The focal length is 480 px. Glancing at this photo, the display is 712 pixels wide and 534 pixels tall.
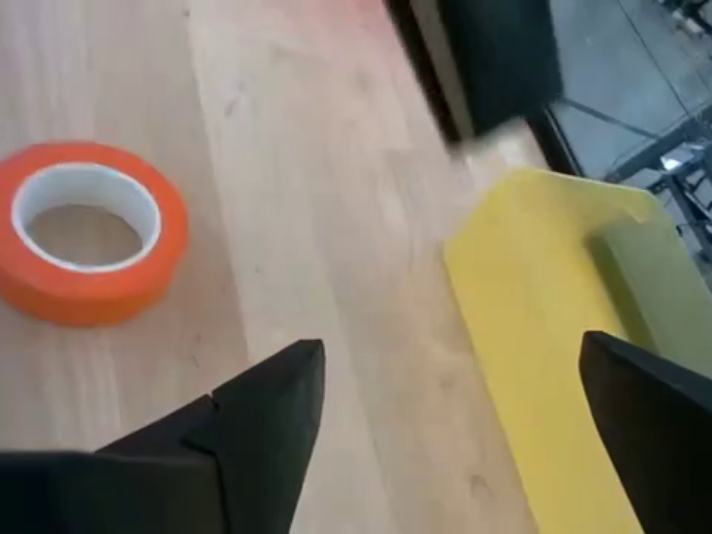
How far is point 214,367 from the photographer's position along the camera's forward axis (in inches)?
7.56

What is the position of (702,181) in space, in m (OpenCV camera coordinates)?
(1.738, -0.430, 2.227)

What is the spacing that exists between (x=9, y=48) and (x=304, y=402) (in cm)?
21.4

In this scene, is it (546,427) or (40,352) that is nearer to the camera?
(40,352)

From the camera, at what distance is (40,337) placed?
16.9cm

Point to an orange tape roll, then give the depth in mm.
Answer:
[77, 230], 190 mm

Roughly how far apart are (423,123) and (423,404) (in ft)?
0.679

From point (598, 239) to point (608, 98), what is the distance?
3.093m

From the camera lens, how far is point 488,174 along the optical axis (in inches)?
14.25

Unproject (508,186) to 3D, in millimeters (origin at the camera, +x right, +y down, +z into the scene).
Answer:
(80, -43, 246)

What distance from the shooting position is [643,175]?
2.487 metres

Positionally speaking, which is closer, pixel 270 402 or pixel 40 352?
pixel 270 402

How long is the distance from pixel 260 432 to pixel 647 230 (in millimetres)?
356

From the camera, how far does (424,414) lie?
231 mm

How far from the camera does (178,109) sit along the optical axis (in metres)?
0.241

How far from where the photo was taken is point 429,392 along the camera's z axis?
0.781 ft

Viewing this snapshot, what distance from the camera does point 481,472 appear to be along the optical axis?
9.10 inches

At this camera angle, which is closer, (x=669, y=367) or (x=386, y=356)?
(x=669, y=367)
